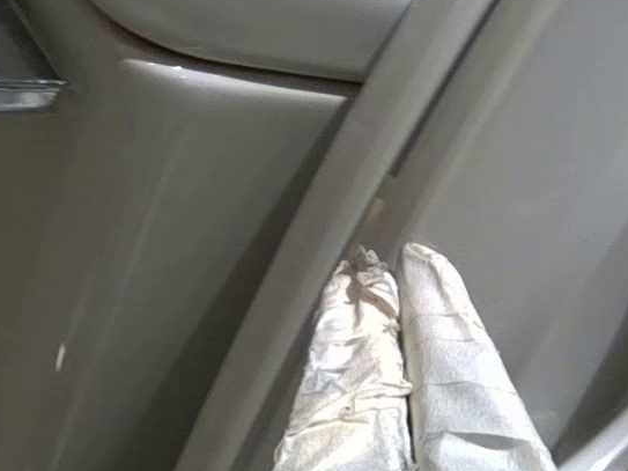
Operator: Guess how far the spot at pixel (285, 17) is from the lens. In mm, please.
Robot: 167
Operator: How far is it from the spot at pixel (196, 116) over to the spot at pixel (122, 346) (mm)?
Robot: 72
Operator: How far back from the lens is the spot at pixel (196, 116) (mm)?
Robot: 172
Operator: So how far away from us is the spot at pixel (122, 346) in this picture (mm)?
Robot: 207
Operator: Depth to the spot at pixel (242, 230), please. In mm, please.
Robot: 198
